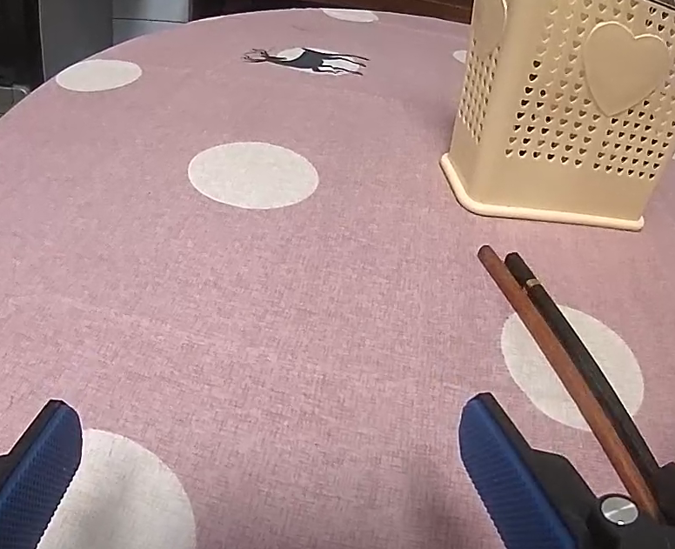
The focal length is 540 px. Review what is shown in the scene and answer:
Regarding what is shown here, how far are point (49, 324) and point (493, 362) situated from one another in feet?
0.575

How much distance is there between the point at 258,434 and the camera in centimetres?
16.6

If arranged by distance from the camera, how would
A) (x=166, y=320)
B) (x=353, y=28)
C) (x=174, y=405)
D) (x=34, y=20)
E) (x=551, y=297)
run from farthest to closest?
(x=34, y=20) > (x=353, y=28) > (x=551, y=297) > (x=166, y=320) > (x=174, y=405)

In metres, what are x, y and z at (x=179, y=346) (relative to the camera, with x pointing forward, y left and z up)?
(0.188, 0.057, -0.027)

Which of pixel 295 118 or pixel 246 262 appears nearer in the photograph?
pixel 246 262

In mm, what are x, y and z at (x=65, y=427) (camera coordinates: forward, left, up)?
(99, 56, -33)

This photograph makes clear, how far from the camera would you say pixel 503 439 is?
0.099 meters

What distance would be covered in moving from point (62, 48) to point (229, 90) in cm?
60.9

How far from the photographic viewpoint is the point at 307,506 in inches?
5.90

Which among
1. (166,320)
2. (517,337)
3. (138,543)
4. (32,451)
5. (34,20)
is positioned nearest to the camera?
(32,451)

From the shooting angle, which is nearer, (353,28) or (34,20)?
(353,28)

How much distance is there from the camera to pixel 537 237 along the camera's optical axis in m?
0.278

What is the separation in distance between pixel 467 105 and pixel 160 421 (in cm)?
22.9

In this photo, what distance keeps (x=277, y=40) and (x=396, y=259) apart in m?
0.328

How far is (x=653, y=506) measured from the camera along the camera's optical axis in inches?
6.09

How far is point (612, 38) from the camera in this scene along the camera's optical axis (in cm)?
21.7

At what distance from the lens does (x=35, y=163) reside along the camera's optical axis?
0.267m

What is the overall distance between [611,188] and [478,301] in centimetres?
12.7

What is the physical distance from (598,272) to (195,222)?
21.0cm

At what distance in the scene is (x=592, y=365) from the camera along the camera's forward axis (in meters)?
0.204

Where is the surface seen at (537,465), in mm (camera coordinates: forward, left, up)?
(90, -38, -35)

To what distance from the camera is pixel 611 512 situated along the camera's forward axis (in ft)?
0.242

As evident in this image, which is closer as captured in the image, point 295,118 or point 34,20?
point 295,118
